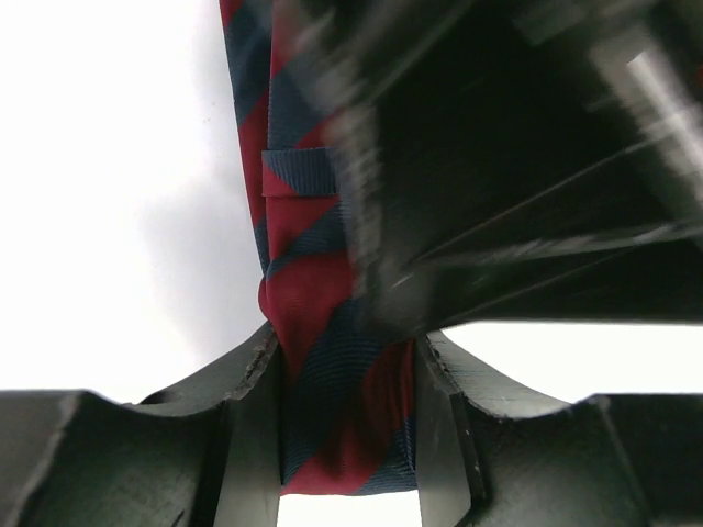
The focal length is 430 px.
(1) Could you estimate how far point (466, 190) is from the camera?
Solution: About 13.4 cm
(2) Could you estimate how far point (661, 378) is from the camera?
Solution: About 15.9 cm
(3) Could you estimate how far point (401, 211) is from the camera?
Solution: About 13.1 cm
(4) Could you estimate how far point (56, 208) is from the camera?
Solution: About 14.0 cm
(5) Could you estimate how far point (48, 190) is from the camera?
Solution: About 13.9 cm
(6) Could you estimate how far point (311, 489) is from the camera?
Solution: About 12.1 cm
